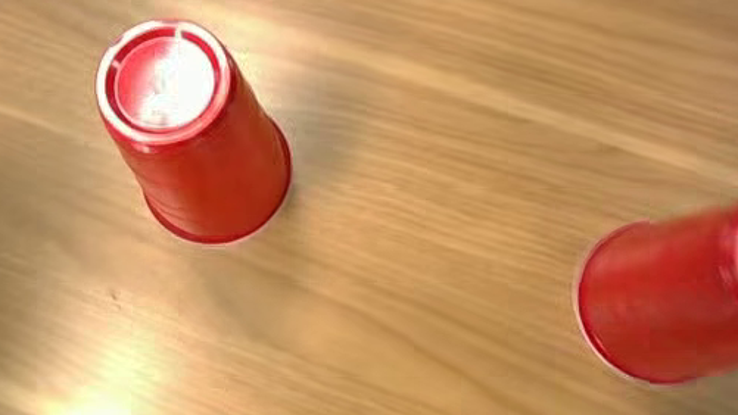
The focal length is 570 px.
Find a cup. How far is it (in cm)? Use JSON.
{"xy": [681, 299], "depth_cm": 25.3}
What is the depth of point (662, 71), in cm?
35.8
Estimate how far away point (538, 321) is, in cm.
33.2
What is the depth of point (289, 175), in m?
0.36
